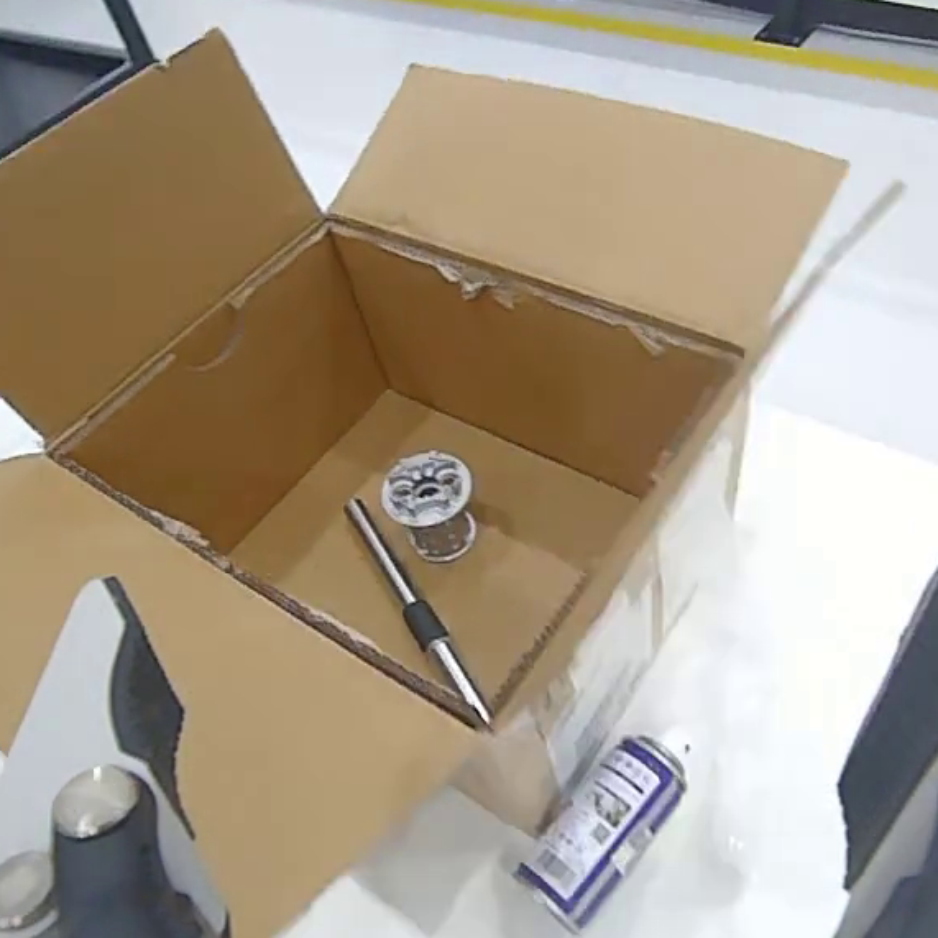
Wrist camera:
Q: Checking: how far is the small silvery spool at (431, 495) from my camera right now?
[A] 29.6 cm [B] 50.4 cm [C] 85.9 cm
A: B
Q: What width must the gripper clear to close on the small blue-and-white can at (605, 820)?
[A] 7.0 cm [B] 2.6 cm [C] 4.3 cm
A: C
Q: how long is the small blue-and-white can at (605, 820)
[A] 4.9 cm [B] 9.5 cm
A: B
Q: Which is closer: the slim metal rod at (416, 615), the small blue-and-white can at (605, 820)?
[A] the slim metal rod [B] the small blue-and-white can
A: B
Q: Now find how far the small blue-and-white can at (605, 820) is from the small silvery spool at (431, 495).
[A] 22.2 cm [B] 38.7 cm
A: A
